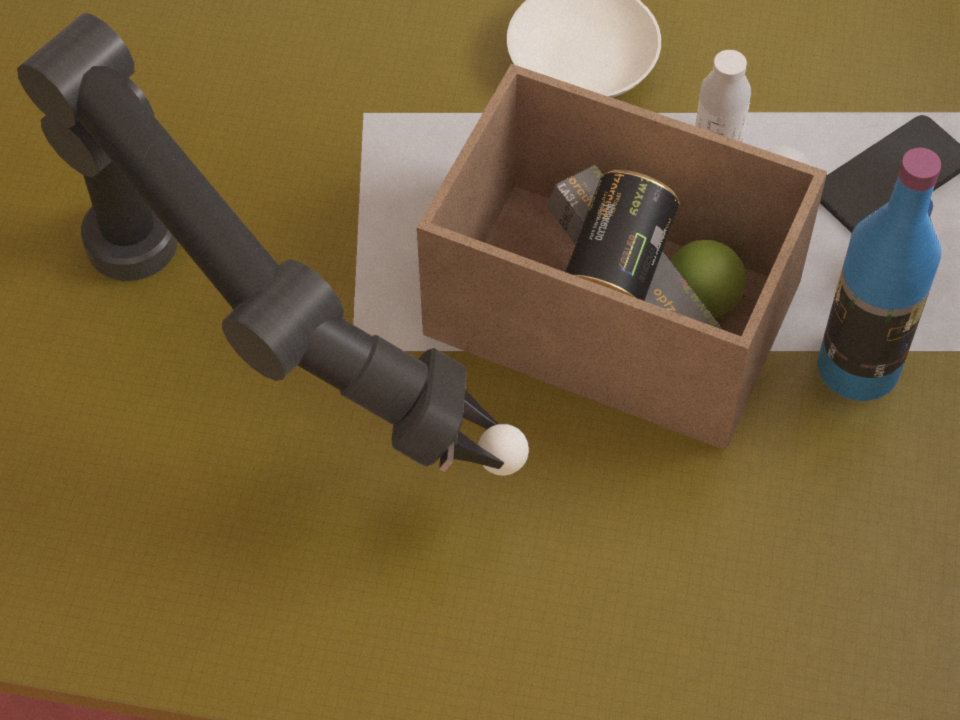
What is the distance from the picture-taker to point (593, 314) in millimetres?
1601

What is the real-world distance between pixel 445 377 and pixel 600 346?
0.16 m

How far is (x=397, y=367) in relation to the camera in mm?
1522

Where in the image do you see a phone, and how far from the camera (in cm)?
(881,168), 184.3 cm

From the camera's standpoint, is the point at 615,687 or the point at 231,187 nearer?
the point at 615,687

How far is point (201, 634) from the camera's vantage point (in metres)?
1.60

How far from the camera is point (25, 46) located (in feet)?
6.38

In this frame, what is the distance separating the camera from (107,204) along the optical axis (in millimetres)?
1713

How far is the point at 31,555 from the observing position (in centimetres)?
163.7

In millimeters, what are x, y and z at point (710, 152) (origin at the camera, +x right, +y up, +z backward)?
(204, 184, -1672)

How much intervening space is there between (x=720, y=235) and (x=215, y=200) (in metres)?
0.49

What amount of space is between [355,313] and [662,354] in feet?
1.05

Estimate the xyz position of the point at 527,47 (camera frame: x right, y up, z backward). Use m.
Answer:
(0.048, 0.318, -1.921)

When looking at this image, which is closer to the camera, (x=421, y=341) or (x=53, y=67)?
(x=53, y=67)

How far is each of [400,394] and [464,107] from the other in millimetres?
473

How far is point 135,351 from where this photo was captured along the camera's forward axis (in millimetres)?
1747

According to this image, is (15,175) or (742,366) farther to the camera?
(15,175)

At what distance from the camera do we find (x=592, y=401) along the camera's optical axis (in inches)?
67.53
